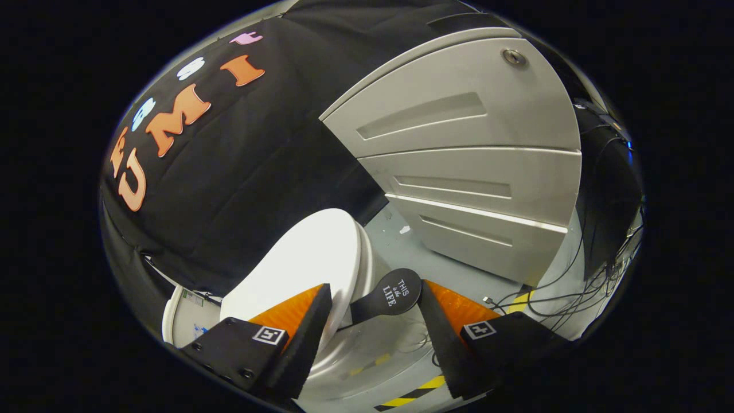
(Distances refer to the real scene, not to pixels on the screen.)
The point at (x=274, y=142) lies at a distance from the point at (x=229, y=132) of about 25.8 centimeters.
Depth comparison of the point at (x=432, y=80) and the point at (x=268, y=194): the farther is the point at (x=268, y=194).
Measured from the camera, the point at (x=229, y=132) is 62.0 centimeters away.
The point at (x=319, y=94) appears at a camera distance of 76.2 centimeters.
